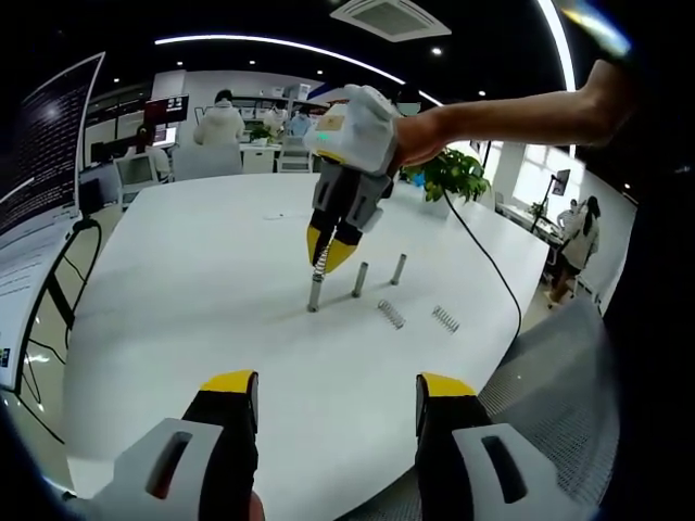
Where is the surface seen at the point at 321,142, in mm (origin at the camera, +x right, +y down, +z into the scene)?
(-17, -108, 172)

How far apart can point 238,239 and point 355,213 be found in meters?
0.315

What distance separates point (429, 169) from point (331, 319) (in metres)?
0.752

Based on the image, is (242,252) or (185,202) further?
(185,202)

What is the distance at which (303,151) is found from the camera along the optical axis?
284.8 centimetres

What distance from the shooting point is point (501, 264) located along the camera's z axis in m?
0.622

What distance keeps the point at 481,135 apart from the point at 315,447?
372mm

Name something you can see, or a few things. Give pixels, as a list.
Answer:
- mesh chair (566, 390)

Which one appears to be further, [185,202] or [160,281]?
[185,202]

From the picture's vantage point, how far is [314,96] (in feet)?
14.982

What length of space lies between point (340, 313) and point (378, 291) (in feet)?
0.299

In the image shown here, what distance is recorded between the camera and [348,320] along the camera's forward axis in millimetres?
316

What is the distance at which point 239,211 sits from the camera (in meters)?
0.584

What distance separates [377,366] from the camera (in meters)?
0.257

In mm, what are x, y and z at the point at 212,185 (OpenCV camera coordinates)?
(-536, -355, 795)

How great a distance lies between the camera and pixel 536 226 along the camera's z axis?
2.153m

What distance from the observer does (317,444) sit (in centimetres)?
16.7

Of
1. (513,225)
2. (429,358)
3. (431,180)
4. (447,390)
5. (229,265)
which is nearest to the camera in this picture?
(447,390)
